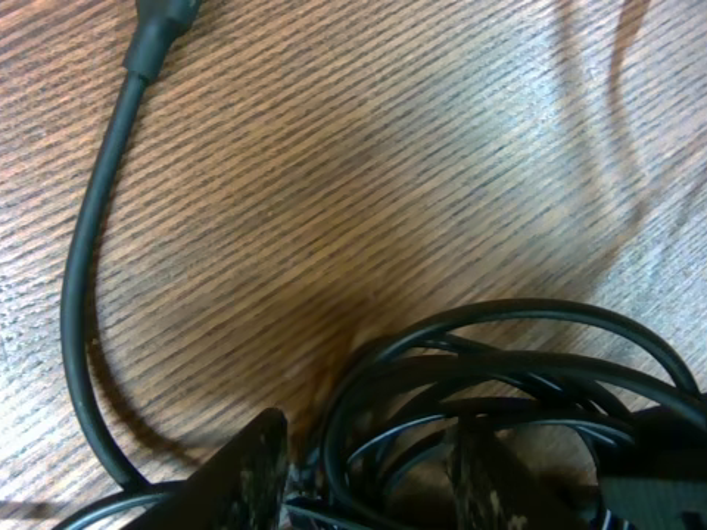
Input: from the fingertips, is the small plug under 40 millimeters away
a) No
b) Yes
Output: a
